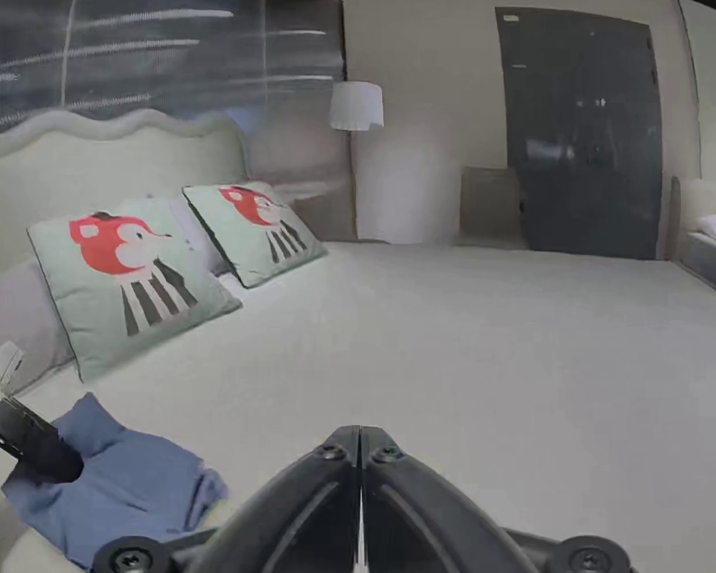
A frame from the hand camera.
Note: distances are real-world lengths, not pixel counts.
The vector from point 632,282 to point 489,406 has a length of 769 millimeters.
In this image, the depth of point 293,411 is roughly 413 millimeters.
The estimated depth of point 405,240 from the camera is 2900 millimeters.
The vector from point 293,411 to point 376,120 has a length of 2108 millimeters.
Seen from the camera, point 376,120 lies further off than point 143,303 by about 1482 millimeters.
